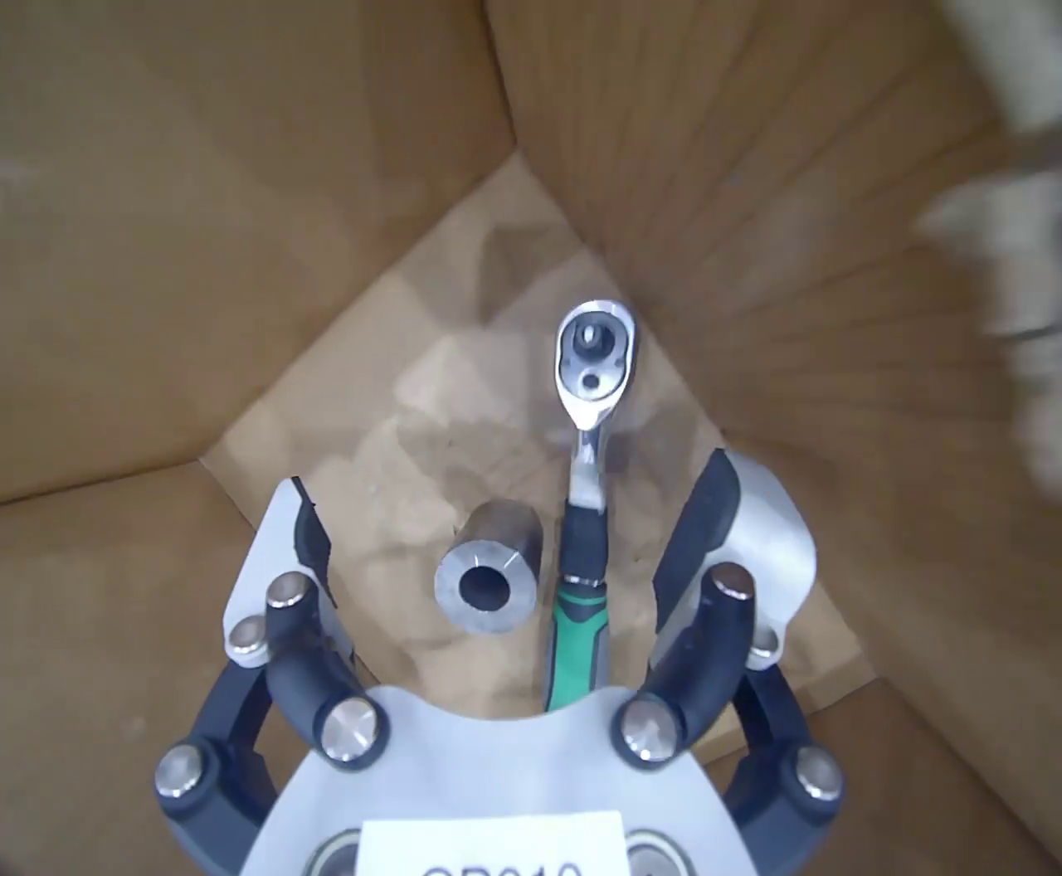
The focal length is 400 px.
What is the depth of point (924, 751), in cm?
14.6
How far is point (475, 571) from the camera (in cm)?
15.7
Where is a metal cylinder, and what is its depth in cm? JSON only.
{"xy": [488, 573], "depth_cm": 15.8}
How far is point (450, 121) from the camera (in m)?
0.121
